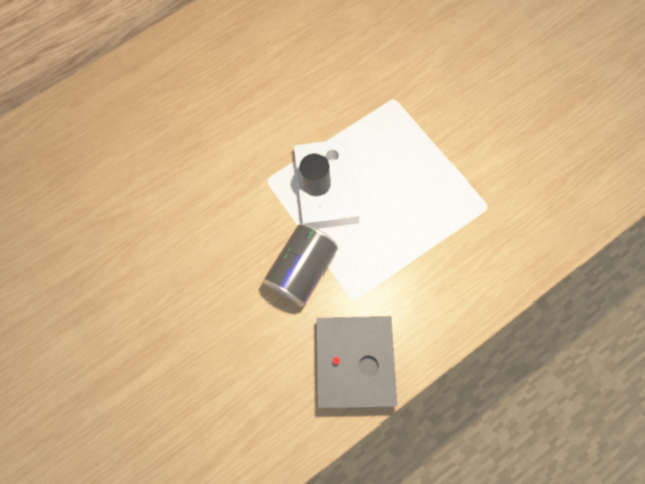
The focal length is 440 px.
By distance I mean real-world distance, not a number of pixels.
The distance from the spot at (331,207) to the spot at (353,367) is 24.9 cm.
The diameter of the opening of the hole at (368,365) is 3.0 cm.
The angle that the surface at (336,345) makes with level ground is 0°.
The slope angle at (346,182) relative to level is 0°.
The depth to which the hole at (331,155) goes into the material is 3.7 cm.
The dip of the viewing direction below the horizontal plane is 73°.
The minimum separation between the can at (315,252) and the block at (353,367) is 2.7 cm.
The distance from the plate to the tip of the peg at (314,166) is 6.1 cm.
